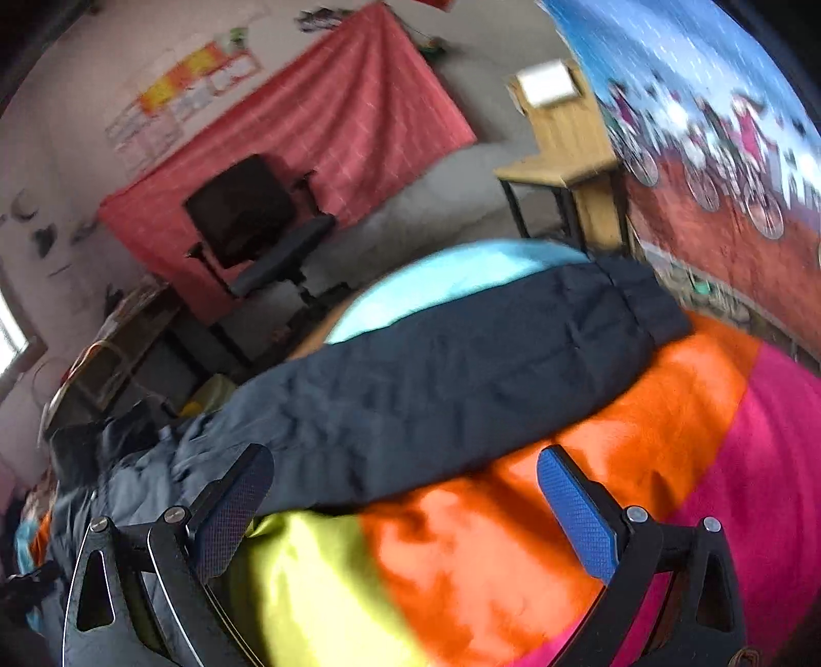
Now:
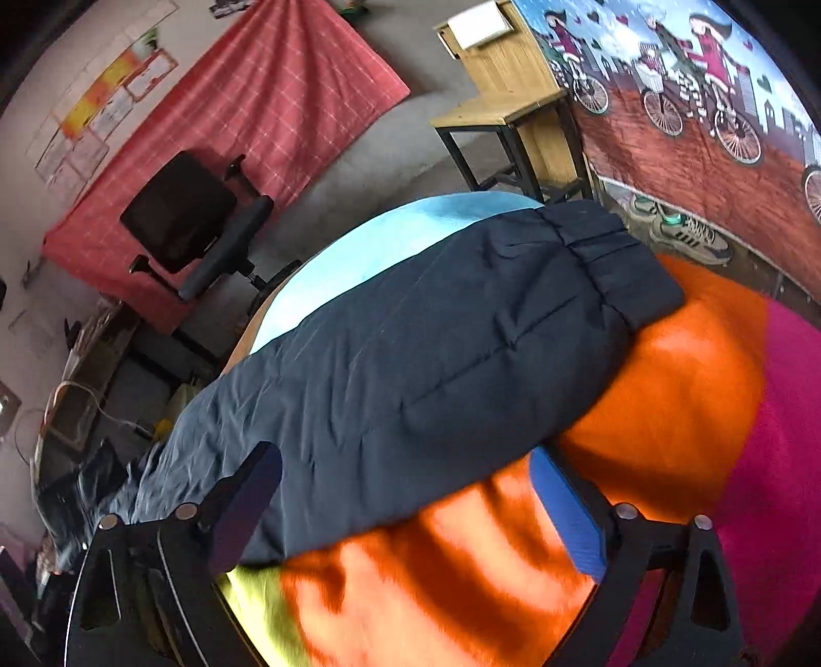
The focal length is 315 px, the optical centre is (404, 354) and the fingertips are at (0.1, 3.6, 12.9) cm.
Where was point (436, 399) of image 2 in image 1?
[524, 374]
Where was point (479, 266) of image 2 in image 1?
[553, 293]
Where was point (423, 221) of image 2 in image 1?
[502, 259]
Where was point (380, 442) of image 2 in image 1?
[479, 403]
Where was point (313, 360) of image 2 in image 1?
[409, 348]
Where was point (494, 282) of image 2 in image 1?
[564, 305]
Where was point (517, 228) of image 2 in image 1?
[581, 272]
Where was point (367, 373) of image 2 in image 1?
[466, 356]
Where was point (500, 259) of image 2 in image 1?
[568, 291]
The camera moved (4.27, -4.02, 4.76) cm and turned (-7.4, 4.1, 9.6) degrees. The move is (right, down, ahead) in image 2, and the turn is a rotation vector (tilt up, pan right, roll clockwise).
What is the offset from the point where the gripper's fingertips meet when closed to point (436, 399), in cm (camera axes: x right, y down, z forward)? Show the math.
Same point in image 1: (524, 374)
Lens distortion: small
Corrected for the turn = (524, 374) rotated by (7.4, -4.1, -9.6) degrees = (498, 315)
Shift in y = 315 - 399 = -84 px
Pixels from centre = 315 - 354 = -39 px
Depth = (focal length * move down - pixels from centre * move ahead) / shift = (315 * (-4.02) - (-39) * 4.76) / (-84) = (-1266.3 - (-185.64)) / (-84) = -1080.66 / (-84) = 12.9 cm
Right of the camera = (x - centre x) * depth / focal length = (436 - 404) * 12.9 / 315 = 1.3 cm
Down from the camera = (y - centre y) * depth / focal length = (399 - 354) * 12.9 / 315 = 1.8 cm
Offset = (right, down, depth) - fingertips = (1.3, 1.8, 12.9) - (0.1, 3.6, 12.9) = (1.2, -1.8, 0.0) cm
Between the fingers? maybe
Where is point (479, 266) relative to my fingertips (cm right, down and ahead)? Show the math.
Same point in image 1: (553, 293)
Lens distortion: too large to triangulate
Depth: about 15.4 cm
Right of the camera: about 3.8 cm
Down from the camera: about -4.5 cm
Offset = (right, down, depth) - fingertips = (3.8, -4.5, 15.4) - (0.1, 3.6, 12.9) = (3.7, -8.1, 2.5) cm
Between the fingers? no
